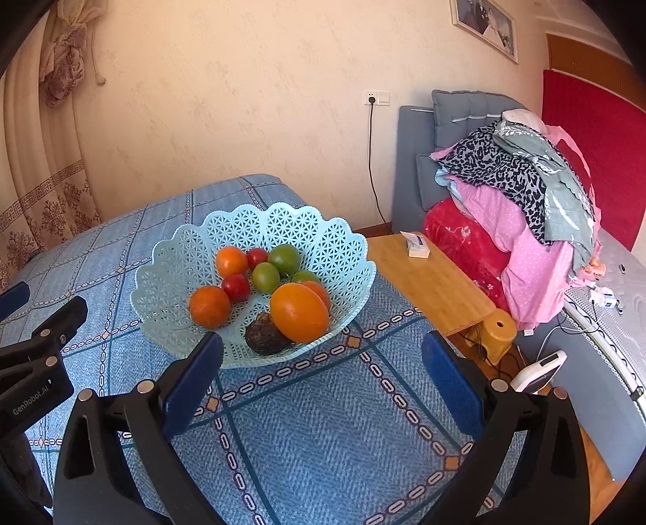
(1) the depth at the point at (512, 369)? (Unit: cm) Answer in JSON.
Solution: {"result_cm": 81.4}
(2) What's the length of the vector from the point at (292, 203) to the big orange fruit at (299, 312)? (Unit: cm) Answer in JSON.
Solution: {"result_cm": 28.6}
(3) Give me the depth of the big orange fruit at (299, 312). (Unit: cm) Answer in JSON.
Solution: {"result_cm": 15.7}
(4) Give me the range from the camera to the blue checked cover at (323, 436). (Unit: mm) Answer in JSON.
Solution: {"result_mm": 135}
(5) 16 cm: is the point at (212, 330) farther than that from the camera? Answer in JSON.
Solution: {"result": true}
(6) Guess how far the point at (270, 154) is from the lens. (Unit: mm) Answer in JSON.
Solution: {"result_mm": 1106}
